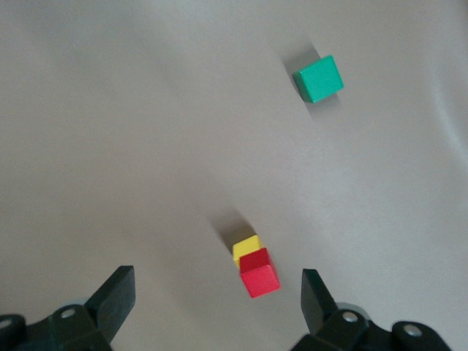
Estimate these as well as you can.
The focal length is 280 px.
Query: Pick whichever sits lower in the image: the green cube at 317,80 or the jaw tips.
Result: In the image, the jaw tips appear lower than the green cube at 317,80.
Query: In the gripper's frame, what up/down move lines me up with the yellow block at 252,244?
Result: Move 8.2cm down.
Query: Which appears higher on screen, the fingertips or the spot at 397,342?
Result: The fingertips are higher in the camera image.
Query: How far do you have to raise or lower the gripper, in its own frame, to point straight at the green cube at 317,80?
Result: Move 18.0cm up.
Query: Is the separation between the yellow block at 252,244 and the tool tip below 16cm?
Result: No
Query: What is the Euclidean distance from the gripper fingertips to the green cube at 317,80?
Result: Around 33.5cm, I'd say.
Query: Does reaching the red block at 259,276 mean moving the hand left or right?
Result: Right for the red block at 259,276.
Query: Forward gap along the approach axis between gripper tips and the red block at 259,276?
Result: Approximately 25.8cm.
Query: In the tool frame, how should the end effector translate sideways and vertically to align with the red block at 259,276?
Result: Move the gripper 4.5cm right and 10.9cm down.
